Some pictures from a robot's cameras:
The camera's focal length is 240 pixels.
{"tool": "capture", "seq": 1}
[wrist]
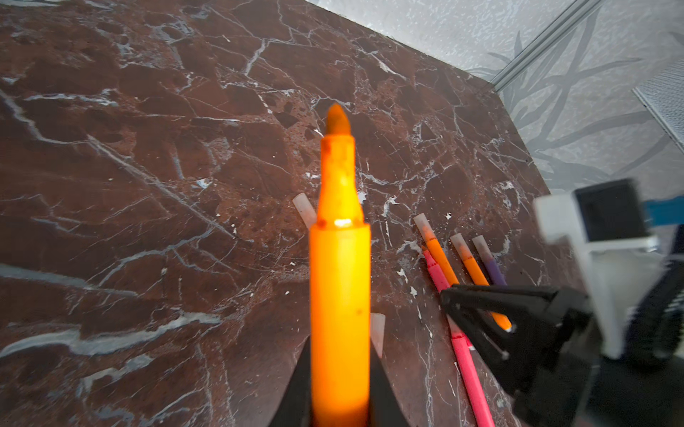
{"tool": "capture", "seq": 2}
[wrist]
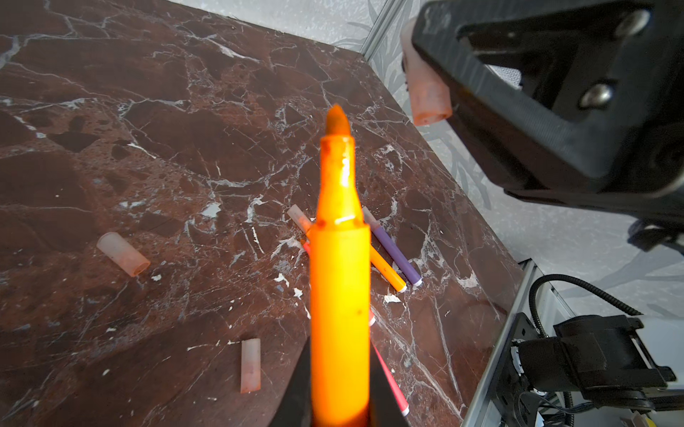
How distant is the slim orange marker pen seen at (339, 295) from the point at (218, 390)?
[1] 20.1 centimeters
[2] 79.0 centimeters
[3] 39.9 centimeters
[1] 20.1 centimeters
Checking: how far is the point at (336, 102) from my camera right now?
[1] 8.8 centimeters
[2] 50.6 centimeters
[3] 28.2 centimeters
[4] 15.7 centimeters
[2] 50.6 centimeters
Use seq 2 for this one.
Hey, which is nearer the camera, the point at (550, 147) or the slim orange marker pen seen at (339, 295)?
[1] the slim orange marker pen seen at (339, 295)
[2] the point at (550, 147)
[1] the slim orange marker pen seen at (339, 295)
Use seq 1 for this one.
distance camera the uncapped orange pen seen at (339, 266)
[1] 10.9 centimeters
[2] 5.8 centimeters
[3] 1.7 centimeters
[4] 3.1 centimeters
[2] 5.8 centimeters
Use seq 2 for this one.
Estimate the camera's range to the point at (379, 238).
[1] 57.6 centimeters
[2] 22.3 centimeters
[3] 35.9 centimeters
[3] 35.9 centimeters
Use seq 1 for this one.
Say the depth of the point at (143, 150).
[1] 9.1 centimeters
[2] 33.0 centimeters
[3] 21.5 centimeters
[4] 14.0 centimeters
[3] 21.5 centimeters
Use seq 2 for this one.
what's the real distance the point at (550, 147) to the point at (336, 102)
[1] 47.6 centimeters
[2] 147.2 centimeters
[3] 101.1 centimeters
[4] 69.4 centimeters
[1] 47.6 centimeters
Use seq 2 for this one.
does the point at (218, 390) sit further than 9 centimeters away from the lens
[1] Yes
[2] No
[1] Yes
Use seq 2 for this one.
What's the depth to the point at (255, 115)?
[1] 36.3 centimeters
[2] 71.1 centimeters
[1] 36.3 centimeters
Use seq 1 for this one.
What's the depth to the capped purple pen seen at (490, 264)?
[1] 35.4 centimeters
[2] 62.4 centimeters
[1] 35.4 centimeters
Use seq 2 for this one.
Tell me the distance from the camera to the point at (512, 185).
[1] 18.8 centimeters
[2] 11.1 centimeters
[2] 11.1 centimeters
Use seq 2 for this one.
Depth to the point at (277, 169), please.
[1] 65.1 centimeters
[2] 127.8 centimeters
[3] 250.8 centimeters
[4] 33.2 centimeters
[4] 33.2 centimeters
